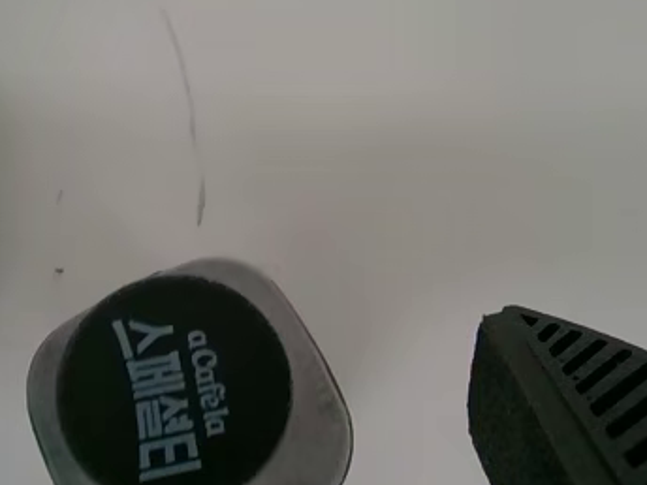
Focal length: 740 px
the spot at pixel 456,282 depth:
30.6 cm.
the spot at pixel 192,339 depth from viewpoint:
11.8 cm.
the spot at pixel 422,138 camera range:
32.4 cm.
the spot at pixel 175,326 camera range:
11.8 cm.
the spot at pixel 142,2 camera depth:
32.7 cm.
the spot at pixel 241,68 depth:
32.4 cm.
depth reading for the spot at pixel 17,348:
27.5 cm.
